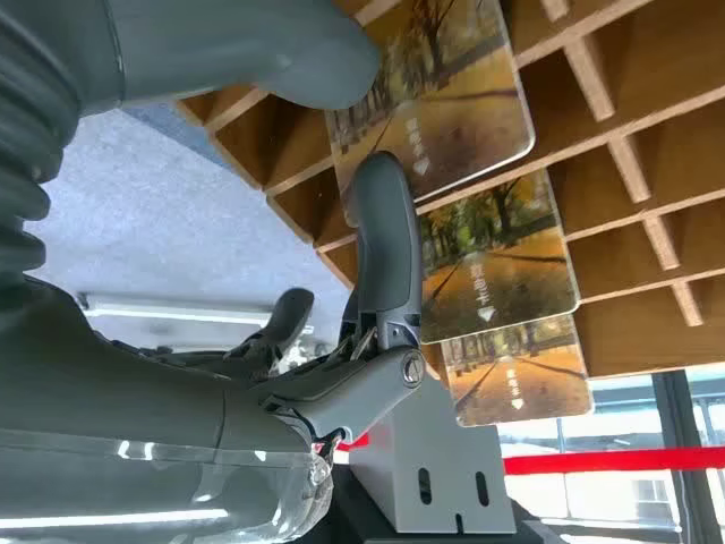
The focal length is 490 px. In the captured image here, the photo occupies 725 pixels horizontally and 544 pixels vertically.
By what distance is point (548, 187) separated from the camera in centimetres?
14.0

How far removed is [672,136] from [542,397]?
91mm

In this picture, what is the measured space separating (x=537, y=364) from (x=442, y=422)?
0.632 metres

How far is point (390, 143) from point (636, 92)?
0.062 metres

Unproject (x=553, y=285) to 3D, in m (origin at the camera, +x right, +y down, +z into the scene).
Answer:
(0.055, 0.004, 0.138)

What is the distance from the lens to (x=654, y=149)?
133 mm

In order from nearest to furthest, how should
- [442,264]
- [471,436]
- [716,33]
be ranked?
[716,33], [442,264], [471,436]

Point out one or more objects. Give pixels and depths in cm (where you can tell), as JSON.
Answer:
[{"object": "rack", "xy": [667, 68], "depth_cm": 11.5}, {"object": "autumn-scene card", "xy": [457, 113]}]

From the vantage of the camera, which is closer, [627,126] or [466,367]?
[627,126]

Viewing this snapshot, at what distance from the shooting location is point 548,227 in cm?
14.0

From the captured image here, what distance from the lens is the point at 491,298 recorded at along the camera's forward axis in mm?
147

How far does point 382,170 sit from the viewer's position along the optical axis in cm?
12.6

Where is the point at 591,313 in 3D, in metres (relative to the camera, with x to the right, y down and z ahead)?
(0.081, 0.015, 0.169)

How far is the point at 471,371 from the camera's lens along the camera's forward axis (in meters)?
0.179

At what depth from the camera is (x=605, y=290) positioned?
148 millimetres

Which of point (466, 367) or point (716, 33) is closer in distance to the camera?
point (716, 33)

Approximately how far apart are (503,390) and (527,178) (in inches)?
3.00

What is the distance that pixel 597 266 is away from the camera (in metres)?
0.152
